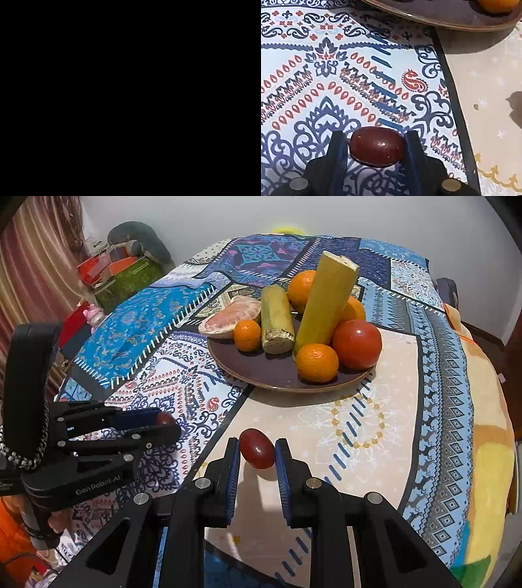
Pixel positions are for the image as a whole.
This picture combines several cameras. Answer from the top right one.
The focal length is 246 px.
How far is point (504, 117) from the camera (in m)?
0.14
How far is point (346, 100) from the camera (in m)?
0.14
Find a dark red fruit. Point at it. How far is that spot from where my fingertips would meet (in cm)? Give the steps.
Where the fingertips would meet: pixel (376, 139), depth ≈ 13.1 cm
Dark red fruit: pixel (377, 146), depth ≈ 11.6 cm
Ahead = object depth - fingertip depth = 11.6 - 13.1 = -1.5 cm
Right of the fingertips ≈ 0.1 cm
Down from the fingertips ≈ -0.1 cm
Total distance = √(ahead² + right² + down²) = √((-1.5)² + 0.1² + (-0.1)²) = 1.5 cm
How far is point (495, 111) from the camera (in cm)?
14.7
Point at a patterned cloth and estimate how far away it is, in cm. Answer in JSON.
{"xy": [304, 73], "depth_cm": 14.5}
